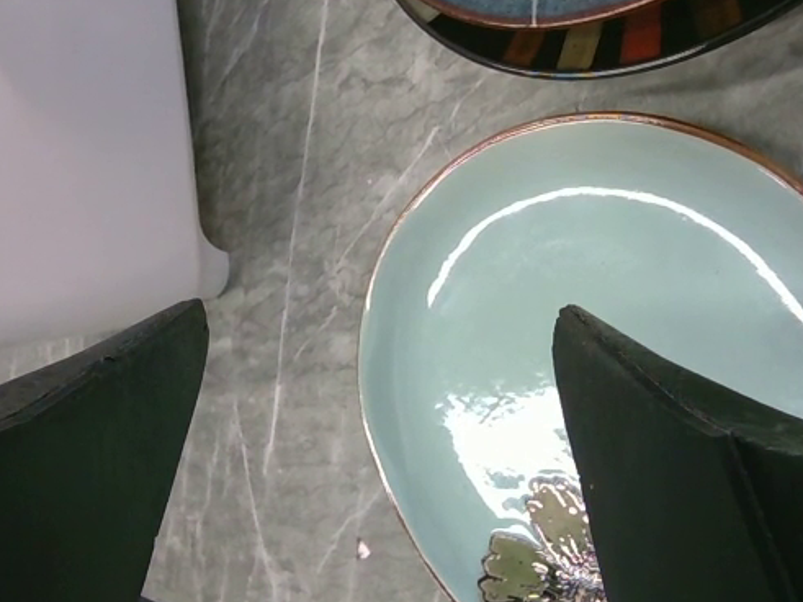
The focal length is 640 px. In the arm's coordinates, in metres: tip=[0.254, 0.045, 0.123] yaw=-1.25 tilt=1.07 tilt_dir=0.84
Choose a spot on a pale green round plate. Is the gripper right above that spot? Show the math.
Pale green round plate: pixel (650, 223)
Going straight down, the gripper lands at: (598, 286)
Error right in the image ≈ 0.018 m
Error up in the image ≈ 0.022 m
Image right, in the arm's axes = (cos(yaw), sin(yaw)) = (cos(-1.25), sin(-1.25)) = (0.315, -0.949)
Image up, in the arm's axes = (-sin(yaw), cos(yaw)) = (0.949, 0.315)
Move = error right × image right + error up × image up = 0.018 × (0.315, -0.949) + 0.022 × (0.949, 0.315) = (0.027, -0.010) m
Goal = tip + move = (0.254, 0.045) + (0.027, -0.010) = (0.281, 0.035) m
Length of the move = √(0.027² + (-0.010)²) = 0.029 m
Lined up (within 0.02 m)? 0.029 ≥ 0.02, so no
